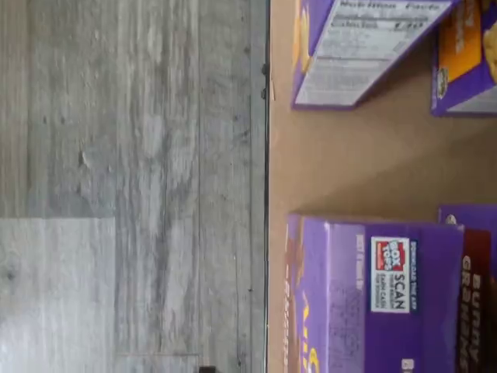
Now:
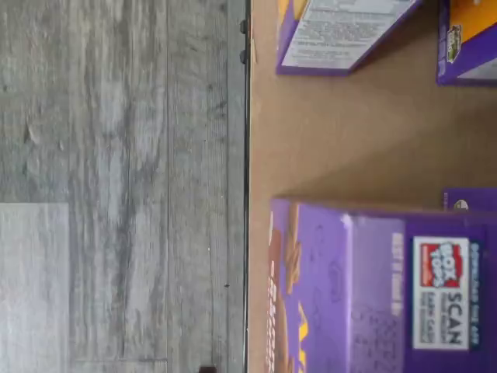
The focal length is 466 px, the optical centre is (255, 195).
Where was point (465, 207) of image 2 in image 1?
[454, 221]
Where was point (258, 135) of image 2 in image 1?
[276, 160]
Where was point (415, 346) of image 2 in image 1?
[372, 310]
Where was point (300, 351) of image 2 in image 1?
[304, 328]
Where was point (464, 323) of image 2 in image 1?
[406, 295]
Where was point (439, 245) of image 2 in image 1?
[388, 242]
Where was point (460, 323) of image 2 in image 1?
[403, 295]
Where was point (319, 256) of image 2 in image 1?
[314, 253]
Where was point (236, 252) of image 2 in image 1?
[258, 260]
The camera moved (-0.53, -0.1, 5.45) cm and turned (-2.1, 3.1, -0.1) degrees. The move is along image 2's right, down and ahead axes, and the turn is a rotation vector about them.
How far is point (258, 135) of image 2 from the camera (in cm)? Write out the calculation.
Match in image 1: (276, 160)
Lens distortion: small
With the camera's turn undone = (276, 160) rotated by (2.1, -3.1, 0.1) degrees = (251, 143)
Parallax in y = 143 − 135 = 8 px, too small to triangulate
Depth by eye ≈ 30.7 cm
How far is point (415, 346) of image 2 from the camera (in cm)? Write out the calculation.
Match in image 1: (372, 310)
Lens distortion: small
With the camera's turn undone = (372, 310) rotated by (2.1, -3.1, 0.1) degrees = (345, 291)
Parallax in x = 345 − 415 = -70 px
Pixels from centre = 345 − 255 = 90 px
Depth = (focal length × move right − pixels from centre × move ahead) ÷ parallax = (466 × (-0.53) − 90 × 5.45) ÷ (-70) = (-246.98 − 490.5) ÷ (-70) = -737.48 ÷ (-70) = 10.5 cm
